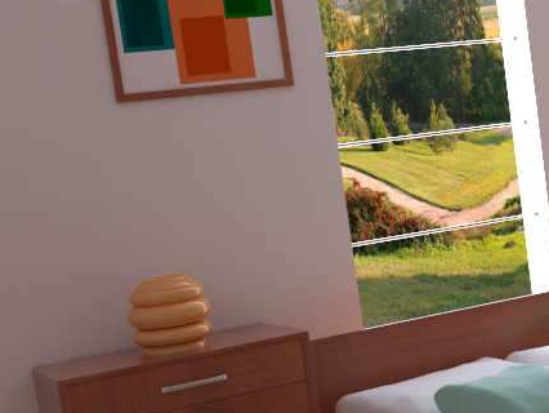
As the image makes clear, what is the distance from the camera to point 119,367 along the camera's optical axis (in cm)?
349

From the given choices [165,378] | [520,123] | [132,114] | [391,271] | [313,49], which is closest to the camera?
[165,378]

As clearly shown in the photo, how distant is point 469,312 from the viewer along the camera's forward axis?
4.11 meters

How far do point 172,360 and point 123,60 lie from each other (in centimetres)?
105

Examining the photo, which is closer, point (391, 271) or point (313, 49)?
point (313, 49)

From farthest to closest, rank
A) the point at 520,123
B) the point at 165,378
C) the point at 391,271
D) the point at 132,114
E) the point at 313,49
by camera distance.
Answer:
the point at 391,271 → the point at 520,123 → the point at 313,49 → the point at 132,114 → the point at 165,378

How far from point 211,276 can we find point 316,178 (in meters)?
0.53

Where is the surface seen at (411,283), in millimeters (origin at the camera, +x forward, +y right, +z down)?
(6625, 801, 447)

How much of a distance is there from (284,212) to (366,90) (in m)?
2.58

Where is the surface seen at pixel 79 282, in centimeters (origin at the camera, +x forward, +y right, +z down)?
(384, -64, 25)

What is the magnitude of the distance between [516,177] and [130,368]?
3846 millimetres

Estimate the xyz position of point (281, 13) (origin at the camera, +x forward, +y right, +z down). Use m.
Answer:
(4.13, 0.03, -0.68)

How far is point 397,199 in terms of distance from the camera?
21.7 ft

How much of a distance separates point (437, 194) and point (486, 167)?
347 mm

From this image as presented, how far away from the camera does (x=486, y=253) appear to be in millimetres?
6732

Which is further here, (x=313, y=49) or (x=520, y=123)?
(x=520, y=123)

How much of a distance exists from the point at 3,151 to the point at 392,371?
150cm

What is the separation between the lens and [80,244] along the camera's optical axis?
3.85 metres

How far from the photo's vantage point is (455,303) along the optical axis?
6.69 metres

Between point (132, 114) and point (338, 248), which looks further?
point (338, 248)

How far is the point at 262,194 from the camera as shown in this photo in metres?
4.09

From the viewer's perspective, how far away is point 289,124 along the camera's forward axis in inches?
163

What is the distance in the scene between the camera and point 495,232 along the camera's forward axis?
6742 millimetres
